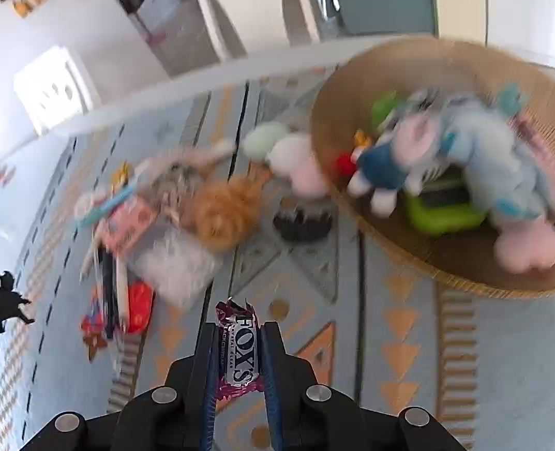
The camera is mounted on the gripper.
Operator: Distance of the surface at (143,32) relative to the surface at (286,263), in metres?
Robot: 3.672 m
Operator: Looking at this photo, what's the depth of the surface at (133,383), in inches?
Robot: 9.3 in
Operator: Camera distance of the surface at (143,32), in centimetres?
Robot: 284.4 cm
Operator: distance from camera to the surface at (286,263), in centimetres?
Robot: 26.0 cm
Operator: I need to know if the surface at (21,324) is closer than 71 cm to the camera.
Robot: yes
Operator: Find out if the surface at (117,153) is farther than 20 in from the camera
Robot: no
